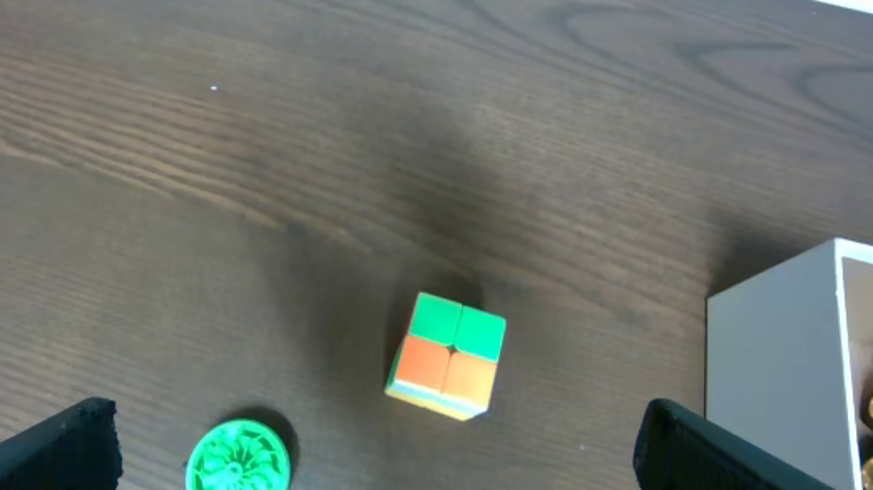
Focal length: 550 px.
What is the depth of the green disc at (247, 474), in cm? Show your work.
Actual size ≈ 5.2 cm
Edge pixels: (186, 474), (290, 474)
Size in the image = 290 - 186 = 104 px
Depth = focal length * actual size / size in the image = 550 * 5.2 / 104 = 27.5 cm
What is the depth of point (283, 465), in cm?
27.6
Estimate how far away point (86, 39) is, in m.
0.406
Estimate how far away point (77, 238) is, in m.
0.341
